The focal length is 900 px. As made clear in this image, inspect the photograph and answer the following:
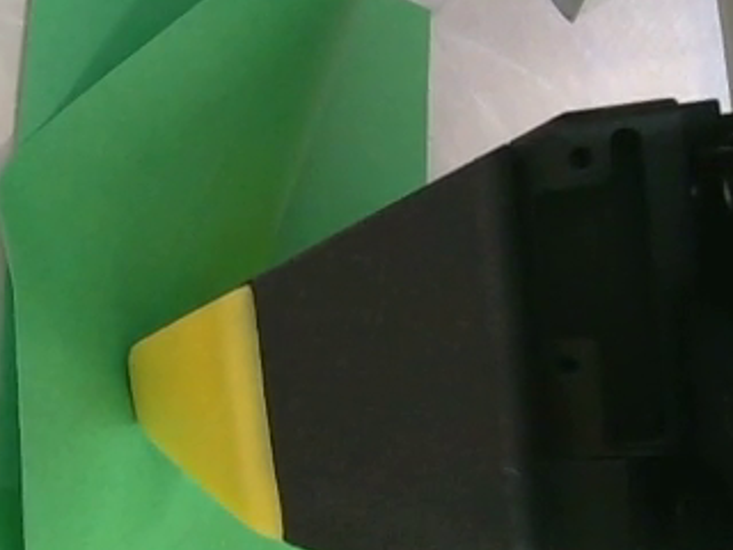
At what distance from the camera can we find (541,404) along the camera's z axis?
11.6 cm

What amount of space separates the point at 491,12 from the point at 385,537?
15.1 cm

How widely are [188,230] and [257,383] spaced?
0.154 ft

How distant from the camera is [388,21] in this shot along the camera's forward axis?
0.652 feet

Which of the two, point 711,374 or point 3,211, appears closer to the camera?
point 711,374

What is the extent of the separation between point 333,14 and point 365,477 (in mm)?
102

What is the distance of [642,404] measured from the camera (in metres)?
0.116

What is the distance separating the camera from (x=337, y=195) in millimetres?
186

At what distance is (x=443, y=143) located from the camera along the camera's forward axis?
213mm

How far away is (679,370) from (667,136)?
0.028 m

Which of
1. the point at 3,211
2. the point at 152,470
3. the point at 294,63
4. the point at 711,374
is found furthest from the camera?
the point at 294,63

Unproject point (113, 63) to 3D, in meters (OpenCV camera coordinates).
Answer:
(-0.043, -0.036, 0.147)

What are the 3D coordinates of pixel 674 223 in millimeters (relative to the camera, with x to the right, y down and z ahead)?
(36, -6, 113)

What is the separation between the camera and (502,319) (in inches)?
4.39

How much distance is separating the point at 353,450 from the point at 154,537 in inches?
2.12

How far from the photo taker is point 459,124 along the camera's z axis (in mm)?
218

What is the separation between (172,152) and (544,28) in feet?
0.421

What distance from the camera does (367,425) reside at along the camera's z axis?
0.117 m

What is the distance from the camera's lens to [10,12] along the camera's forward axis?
0.438 ft

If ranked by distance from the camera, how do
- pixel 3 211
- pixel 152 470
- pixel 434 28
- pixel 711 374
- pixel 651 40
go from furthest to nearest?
pixel 651 40 → pixel 434 28 → pixel 152 470 → pixel 3 211 → pixel 711 374

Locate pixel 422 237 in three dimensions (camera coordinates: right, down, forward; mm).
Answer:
(6, -5, 112)

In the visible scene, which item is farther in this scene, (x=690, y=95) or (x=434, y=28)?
(x=690, y=95)

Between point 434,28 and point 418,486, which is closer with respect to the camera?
point 418,486
